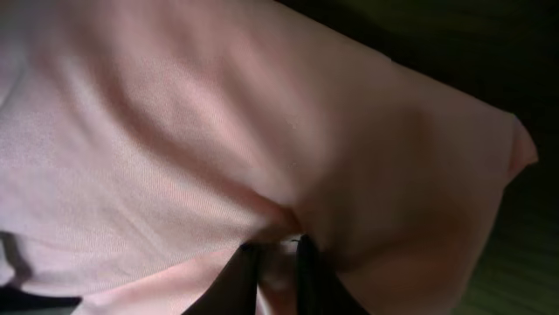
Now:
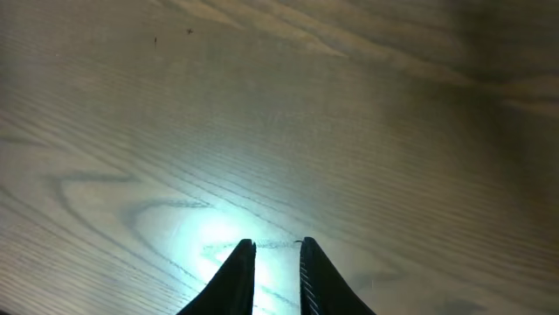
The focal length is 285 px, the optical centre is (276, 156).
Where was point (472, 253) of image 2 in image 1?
out of view
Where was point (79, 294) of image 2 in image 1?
out of view
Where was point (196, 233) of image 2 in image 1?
out of view
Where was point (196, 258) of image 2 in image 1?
out of view
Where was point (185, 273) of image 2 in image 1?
out of view
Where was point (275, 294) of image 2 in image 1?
out of view
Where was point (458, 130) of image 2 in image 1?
out of view
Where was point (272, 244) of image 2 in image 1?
out of view
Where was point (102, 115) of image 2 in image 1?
out of view
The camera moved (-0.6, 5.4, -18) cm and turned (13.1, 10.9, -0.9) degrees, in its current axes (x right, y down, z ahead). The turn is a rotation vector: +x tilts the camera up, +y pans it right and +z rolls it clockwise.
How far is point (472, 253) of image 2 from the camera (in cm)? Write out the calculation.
Same point in image 1: out of view, so can't triangulate
Depth by eye: about 25.6 cm
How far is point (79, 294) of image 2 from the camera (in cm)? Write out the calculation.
Same point in image 1: out of view, so can't triangulate
Depth by eye: about 31.1 cm
